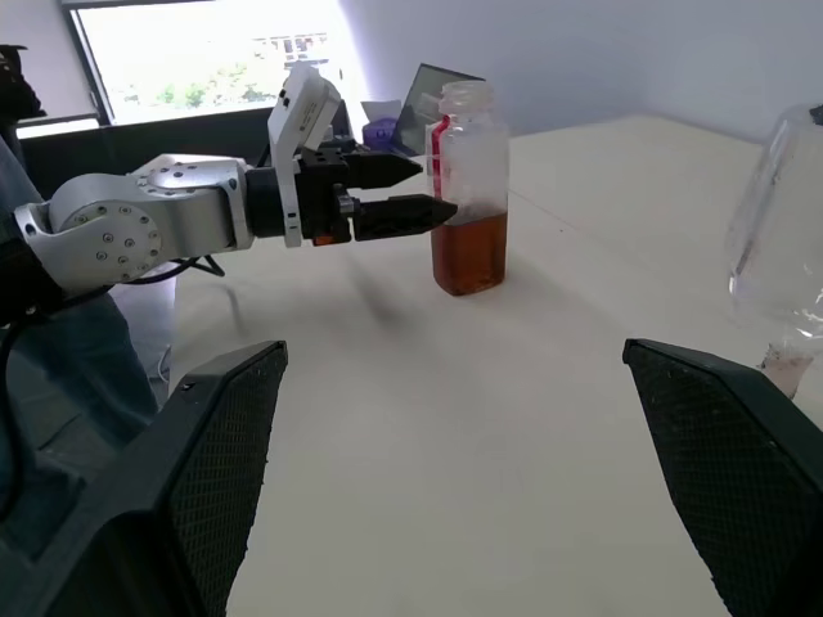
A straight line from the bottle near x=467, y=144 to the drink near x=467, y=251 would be 8.3 centimetres long.
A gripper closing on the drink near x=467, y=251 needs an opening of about 6.0 centimetres.
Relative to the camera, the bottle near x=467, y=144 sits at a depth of 35.1 centimetres.
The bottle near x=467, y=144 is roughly 5.9 centimetres across.
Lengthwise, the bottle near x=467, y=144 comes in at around 15.9 centimetres.
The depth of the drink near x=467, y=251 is 39.7 centimetres.
